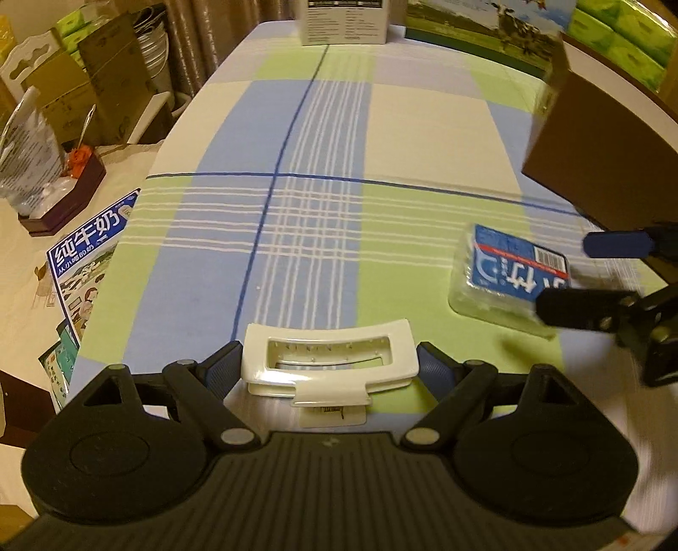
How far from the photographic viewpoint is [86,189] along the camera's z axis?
59.9 centimetres

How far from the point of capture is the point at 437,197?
0.773 feet

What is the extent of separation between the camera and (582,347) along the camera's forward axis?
17.0 cm

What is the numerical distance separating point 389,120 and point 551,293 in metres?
0.24

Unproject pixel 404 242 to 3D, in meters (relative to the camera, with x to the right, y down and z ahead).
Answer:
(0.050, -0.019, 0.214)

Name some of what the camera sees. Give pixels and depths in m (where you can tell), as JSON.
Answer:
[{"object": "bag", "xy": [30, 156]}, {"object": "white carton", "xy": [343, 21], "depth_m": 0.355}, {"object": "open brown cardboard box", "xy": [593, 140]}, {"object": "milk carton box", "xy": [487, 30], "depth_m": 0.351}, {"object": "checked tablecloth", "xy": [321, 169], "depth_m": 0.249}, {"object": "white hair clip", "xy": [326, 364]}]

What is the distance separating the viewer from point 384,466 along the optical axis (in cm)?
5.2

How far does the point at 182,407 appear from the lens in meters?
0.07

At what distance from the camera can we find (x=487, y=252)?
17.5 cm

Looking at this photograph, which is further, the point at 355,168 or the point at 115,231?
the point at 115,231

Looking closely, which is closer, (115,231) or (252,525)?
(252,525)

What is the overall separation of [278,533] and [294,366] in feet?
0.39

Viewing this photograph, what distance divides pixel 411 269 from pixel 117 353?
205mm

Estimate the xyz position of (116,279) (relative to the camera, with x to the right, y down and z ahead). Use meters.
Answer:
(-0.161, 0.008, 0.198)

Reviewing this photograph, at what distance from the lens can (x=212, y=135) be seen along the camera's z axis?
0.28 m

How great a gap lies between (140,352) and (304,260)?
0.12 metres

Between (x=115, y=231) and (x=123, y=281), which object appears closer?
(x=123, y=281)

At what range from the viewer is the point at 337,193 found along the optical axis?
23.6cm
